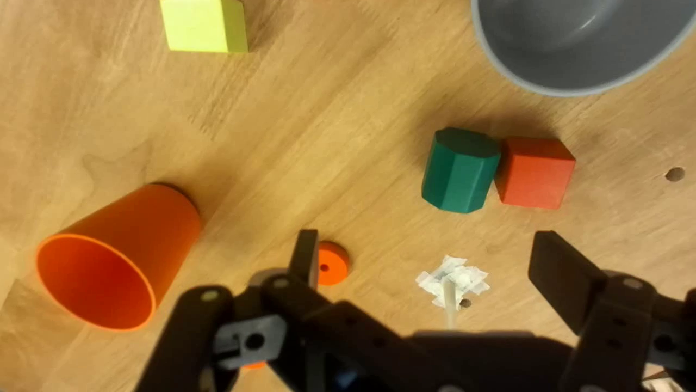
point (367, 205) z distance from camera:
282 mm
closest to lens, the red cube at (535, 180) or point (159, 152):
the red cube at (535, 180)
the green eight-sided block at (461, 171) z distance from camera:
217 mm
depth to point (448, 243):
288 mm
